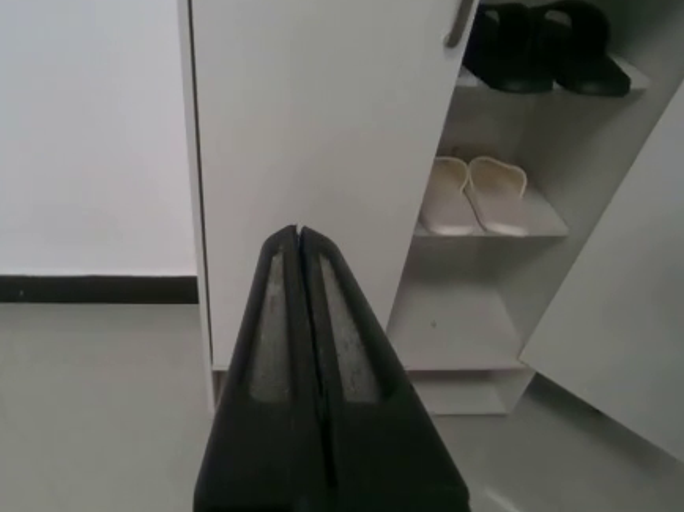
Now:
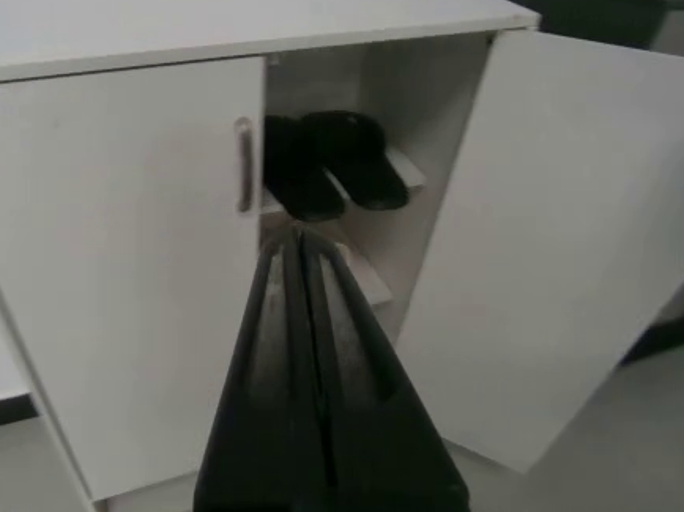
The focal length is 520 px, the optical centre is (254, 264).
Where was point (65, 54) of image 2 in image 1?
out of view
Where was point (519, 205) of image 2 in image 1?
out of view
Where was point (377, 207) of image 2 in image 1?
[589, 90]
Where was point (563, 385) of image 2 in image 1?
out of view
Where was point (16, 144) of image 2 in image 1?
out of view
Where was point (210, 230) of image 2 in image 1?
[417, 62]
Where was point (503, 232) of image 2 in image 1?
out of view
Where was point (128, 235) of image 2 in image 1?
[339, 45]
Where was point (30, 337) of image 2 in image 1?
[220, 144]
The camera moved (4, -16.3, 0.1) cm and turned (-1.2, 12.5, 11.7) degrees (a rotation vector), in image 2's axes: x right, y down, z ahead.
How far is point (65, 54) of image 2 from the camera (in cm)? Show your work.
Match in image 1: out of view, so can't triangulate
Depth by eye ~ 31.3 cm
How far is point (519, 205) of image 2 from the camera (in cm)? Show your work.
Match in image 1: out of view, so can't triangulate
Depth by eye ~ 49.7 cm
